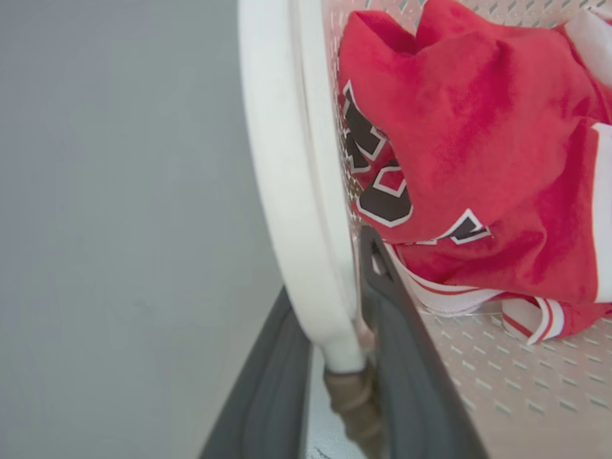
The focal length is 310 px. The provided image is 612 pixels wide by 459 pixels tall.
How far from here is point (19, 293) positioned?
224mm

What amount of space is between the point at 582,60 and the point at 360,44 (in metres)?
0.135

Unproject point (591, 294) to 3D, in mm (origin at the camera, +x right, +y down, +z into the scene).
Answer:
(129, 30, 127)

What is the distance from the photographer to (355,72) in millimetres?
118

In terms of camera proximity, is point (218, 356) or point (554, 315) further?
point (218, 356)

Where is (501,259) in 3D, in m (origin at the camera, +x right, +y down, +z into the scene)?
(0.092, 0.014, 0.140)

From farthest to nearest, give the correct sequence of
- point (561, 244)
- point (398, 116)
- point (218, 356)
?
point (218, 356)
point (561, 244)
point (398, 116)

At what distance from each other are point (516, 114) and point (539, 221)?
56mm

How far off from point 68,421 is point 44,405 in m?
0.020

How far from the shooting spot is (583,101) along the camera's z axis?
12.2 centimetres

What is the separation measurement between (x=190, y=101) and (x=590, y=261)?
0.249 metres

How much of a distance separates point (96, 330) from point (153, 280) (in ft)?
0.171

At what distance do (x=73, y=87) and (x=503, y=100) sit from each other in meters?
0.272

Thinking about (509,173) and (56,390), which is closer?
(509,173)

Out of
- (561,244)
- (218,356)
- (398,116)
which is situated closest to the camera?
(398,116)

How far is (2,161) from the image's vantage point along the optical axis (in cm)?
22.8

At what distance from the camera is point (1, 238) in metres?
0.226

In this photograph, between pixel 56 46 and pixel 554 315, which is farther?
pixel 56 46

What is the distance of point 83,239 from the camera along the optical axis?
0.726 ft

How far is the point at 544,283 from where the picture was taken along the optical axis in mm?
132

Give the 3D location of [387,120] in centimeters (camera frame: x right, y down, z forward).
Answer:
(3.0, -4.0, 11.1)

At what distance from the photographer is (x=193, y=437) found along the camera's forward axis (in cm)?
21.1

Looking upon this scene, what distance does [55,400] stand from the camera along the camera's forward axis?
0.220m
